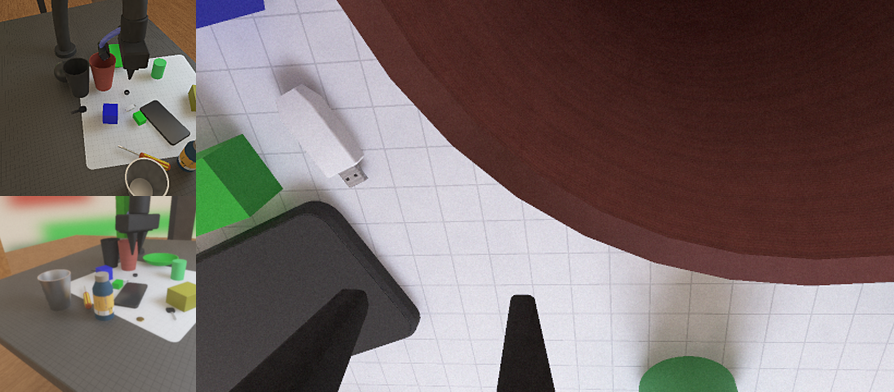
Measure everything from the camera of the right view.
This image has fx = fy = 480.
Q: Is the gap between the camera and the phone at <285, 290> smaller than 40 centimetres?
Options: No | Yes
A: Yes
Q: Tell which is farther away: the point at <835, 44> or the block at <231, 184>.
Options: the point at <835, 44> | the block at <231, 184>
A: the block at <231, 184>
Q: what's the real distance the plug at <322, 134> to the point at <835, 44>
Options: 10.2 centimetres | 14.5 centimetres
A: 14.5 centimetres
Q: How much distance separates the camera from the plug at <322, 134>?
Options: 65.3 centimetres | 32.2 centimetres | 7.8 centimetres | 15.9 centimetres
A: 15.9 centimetres
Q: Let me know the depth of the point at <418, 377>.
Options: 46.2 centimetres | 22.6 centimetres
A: 22.6 centimetres
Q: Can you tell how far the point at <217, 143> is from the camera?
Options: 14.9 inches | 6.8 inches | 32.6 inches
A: 6.8 inches
